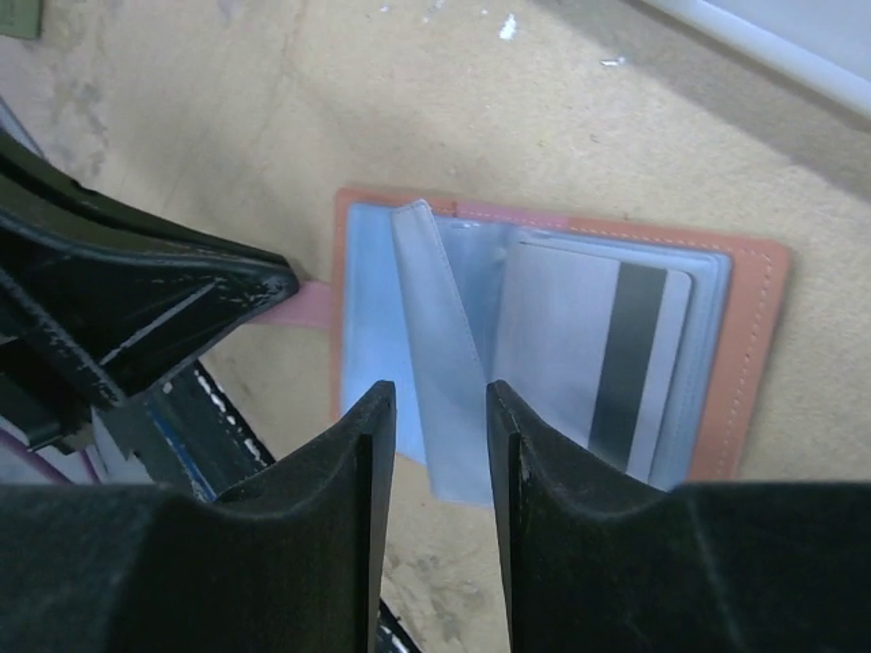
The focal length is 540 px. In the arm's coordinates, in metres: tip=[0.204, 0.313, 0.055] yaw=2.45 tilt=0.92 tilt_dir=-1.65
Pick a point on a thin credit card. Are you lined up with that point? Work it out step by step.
Thin credit card: at (591, 325)
Spot straight below the gripper: (465, 381)
Error right in the image ≈ 0.029 m
Error up in the image ≈ 0.016 m
Image right, in the arm's axes = (cos(yaw), sin(yaw)) = (cos(2.45), sin(2.45)) = (-0.770, 0.638)
Image up, in the arm's axes = (-sin(yaw), cos(yaw)) = (-0.638, -0.770)
Move = error right · image right + error up · image up = 0.029 · (-0.770, 0.638) + 0.016 · (-0.638, -0.770) = (-0.033, 0.006) m
Goal = tip + move = (0.204, 0.313) + (-0.033, 0.006) = (0.171, 0.319) m
Distance to move = √((-0.033)² + 0.006²) = 0.034 m
Lined up (within 0.02 m)? 0.034 ≥ 0.02, so no
